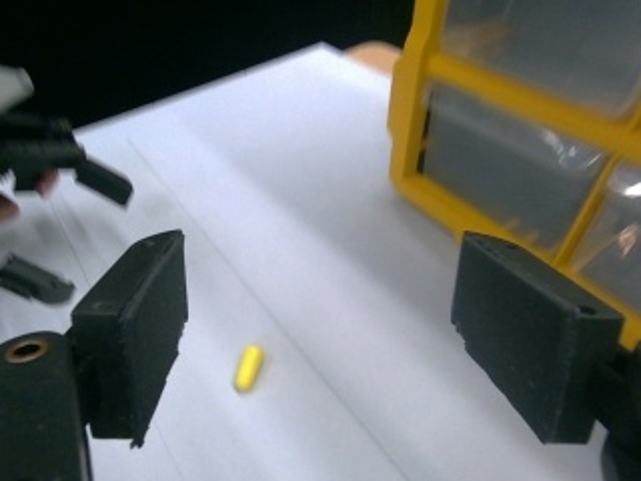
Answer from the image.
[request] In this picture, how far from the camera is the spot at [499, 153]? Tell me briefly.
[reply] The scene depth at the spot at [499, 153] is 28.0 centimeters.
[request] The plug seen at [249, 367] further away than the spot at [445, 259]? True or false?
[reply] false
[request] How far off is the spot at [295, 301] from whoever took this picture? Use a full sentence.
[reply] From the lens, the spot at [295, 301] is about 29.7 centimeters away.
[request] Depth comparison between the spot at [561, 53] and the spot at [237, 223]: which is farther? Use a full sentence.
[reply] Ranking the spot at [561, 53] and the spot at [237, 223] by depth, the farther comes out as the spot at [237, 223].
[request] i need the depth for the spot at [429, 347]
Use a full sentence.
[reply] Measured from the camera, the spot at [429, 347] is 27.3 centimeters away.
[request] Compute the depth of the spot at [225, 157] in camera coordinates. Tell me briefly.
[reply] The depth of the spot at [225, 157] is 41.6 centimeters.
[request] How far would I have to move to get from the spot at [237, 223] to the plug seen at [249, 367] in a straight line? Use a full sentence.
[reply] Between the spot at [237, 223] and the plug seen at [249, 367], the distance is 13.7 centimeters.
